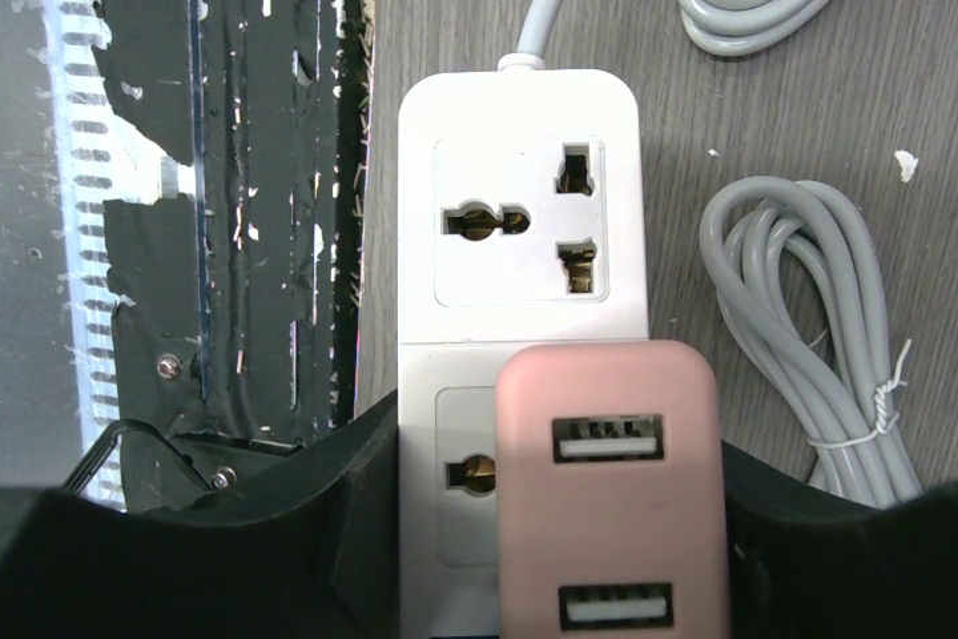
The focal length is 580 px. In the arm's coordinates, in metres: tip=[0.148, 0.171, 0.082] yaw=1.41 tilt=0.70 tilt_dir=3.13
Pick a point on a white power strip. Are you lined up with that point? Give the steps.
White power strip: at (519, 199)
Where the gripper would land if lowered straight down: (526, 396)
Gap right in the picture ≈ 0.003 m
Gap up in the picture ≈ 0.049 m
Picture right, in the arm's axes = (cos(yaw), sin(yaw)) = (cos(1.41), sin(1.41)) = (0.160, 0.987)
Picture up, in the arm's axes = (-sin(yaw), cos(yaw)) = (-0.987, 0.160)
Move = gap right · picture right + gap up · picture up = 0.003 · (0.160, 0.987) + 0.049 · (-0.987, 0.160) = (-0.048, 0.011) m
New position = tip + move = (0.148, 0.171) + (-0.048, 0.011) = (0.100, 0.182) m
Length of the move = √((-0.048)² + 0.011²) = 0.049 m
Lined up (within 0.02 m)? 0.049 ≥ 0.02, so no
